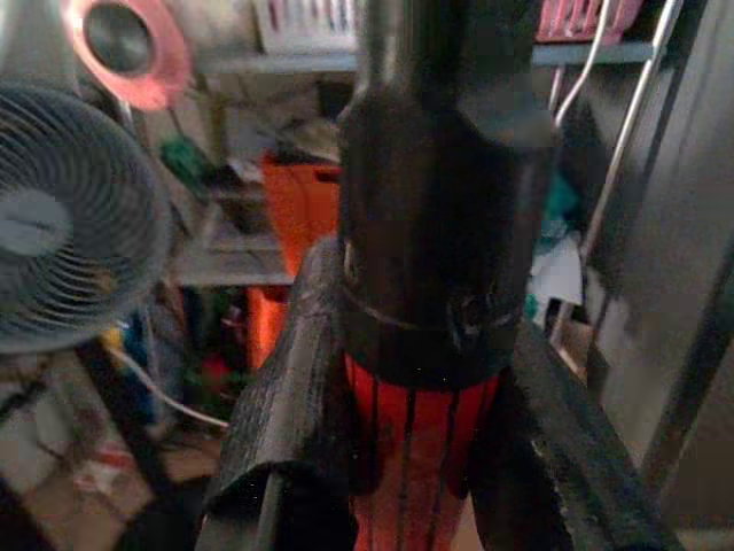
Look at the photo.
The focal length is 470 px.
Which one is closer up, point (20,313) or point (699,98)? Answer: That would be point (20,313).
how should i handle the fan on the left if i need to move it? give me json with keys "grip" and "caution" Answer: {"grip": "hold it by the stand or base, not the grille", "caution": "switch it off and unplug it first, and keep fingers away from the blades"}
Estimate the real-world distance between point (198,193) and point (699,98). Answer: Somewhere around 78.6 centimetres.
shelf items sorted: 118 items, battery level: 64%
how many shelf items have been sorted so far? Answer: 118 items
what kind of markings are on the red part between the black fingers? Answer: dark lines running lengthwise
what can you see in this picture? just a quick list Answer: a fan, shelves with clutter, orange bins, baskets, a pink round-ended object, metal poles, a black and red gripper
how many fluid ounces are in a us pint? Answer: 16 fluid ounces
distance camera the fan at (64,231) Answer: Roughly 44.5 centimetres from the viewpoint.
